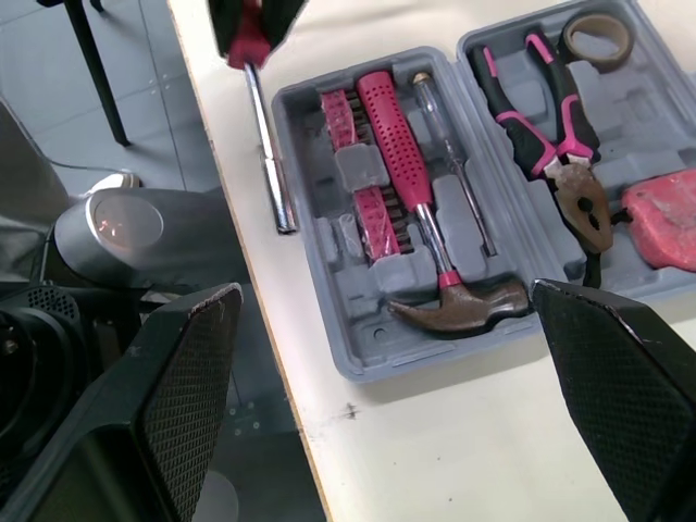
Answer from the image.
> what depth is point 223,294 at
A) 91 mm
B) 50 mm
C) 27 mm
A
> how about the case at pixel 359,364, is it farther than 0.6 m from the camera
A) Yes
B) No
B
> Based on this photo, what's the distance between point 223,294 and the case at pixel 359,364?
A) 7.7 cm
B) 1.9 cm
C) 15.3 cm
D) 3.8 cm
C
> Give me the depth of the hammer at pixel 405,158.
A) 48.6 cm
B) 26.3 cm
B
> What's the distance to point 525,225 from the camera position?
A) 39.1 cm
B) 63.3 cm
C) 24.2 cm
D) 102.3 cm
C
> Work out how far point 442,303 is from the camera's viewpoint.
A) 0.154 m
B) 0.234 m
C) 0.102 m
B
